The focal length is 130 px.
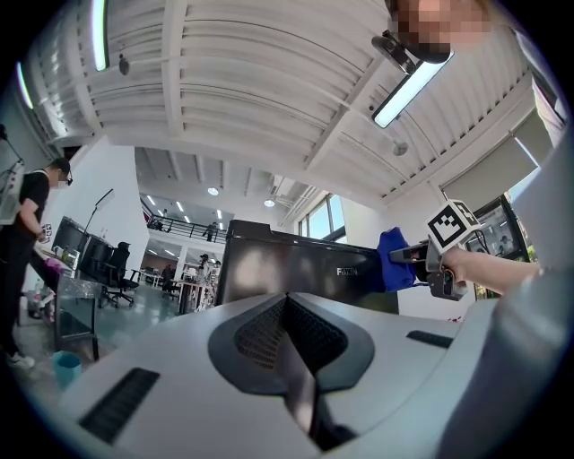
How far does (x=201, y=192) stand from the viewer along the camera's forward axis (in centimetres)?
619.9

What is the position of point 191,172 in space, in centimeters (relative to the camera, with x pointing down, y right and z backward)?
(-286.1, -486.2, -589.8)

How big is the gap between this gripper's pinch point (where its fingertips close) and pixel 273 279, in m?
0.081

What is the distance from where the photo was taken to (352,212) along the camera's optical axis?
139.22 inches

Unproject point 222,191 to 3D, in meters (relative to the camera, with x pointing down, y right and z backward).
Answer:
(-1.920, -3.301, -6.630)

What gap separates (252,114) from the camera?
52.44 inches

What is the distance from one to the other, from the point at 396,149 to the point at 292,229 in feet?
21.267

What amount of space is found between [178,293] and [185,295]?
89.69 inches

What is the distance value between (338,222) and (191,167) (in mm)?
7210

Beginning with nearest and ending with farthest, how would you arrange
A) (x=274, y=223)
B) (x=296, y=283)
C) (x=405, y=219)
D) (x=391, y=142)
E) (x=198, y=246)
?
(x=296, y=283) → (x=391, y=142) → (x=405, y=219) → (x=198, y=246) → (x=274, y=223)

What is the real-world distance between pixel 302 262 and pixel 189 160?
298.76 inches

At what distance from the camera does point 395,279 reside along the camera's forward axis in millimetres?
243

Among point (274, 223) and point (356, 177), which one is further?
point (274, 223)

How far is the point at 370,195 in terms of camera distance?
8.024ft

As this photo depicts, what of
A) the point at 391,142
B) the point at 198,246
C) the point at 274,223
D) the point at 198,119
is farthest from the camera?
the point at 274,223

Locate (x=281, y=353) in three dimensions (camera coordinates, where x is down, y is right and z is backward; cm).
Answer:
(17.0, -0.6, -14.4)

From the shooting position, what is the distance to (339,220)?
4.564 m

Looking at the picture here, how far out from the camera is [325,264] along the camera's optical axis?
0.718 ft

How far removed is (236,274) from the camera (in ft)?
0.563

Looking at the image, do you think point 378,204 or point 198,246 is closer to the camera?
point 378,204

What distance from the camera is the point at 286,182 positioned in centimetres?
588.2

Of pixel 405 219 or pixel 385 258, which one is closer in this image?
pixel 385 258

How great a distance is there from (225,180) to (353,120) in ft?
21.611

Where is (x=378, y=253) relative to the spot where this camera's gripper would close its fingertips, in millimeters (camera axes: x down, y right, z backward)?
(8, 218, -179)

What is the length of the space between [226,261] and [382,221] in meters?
3.318

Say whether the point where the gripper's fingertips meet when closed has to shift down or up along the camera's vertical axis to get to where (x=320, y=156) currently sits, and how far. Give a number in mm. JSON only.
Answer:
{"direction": "up", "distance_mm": 999}

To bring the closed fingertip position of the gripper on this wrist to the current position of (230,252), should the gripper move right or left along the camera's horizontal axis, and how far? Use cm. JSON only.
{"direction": "left", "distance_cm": 8.5}
